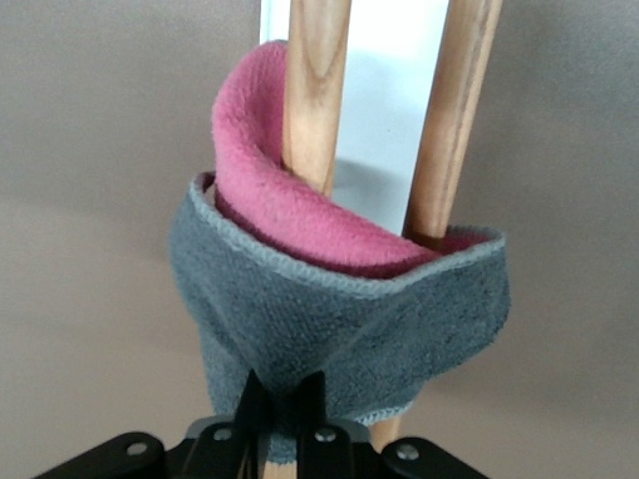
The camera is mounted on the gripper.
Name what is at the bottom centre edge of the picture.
It is a black gripper with two pointed fingers.
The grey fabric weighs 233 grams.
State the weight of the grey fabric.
The grey fabric weighs 233 grams.
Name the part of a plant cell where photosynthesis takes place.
The chloroplast
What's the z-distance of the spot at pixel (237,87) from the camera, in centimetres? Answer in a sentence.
That's 13.9 centimetres.
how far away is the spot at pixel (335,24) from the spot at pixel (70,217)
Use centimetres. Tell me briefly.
Roughly 23.7 centimetres in a straight line.
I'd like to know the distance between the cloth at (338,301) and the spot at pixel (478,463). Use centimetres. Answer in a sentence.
The distance is about 30.2 centimetres.
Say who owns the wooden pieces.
Can't tell from the photo
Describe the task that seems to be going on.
Gripping a cloth draped around wooden pieces
